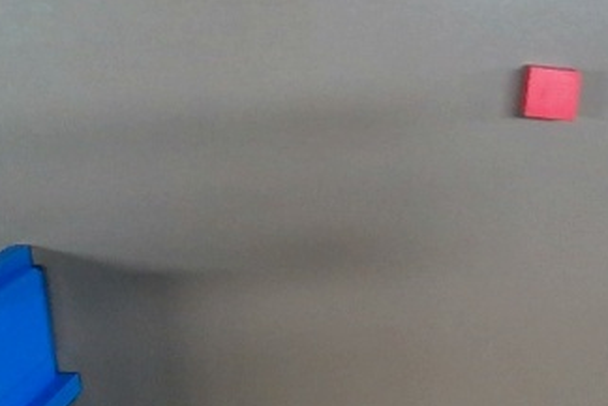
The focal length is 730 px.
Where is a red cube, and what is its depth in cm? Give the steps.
Location: (552, 93)
Opposite edges: (519, 90), (579, 96)
Size in the image = √((579 − 519)² + (96 − 90)²) = 60 px
Physical size ≈ 4.3 cm
Depth = focal length × physical size / size in the image = 730 × 4.3 / 60 = 52.3 cm
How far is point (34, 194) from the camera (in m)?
0.58
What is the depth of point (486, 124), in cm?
55.1
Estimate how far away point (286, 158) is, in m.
0.57
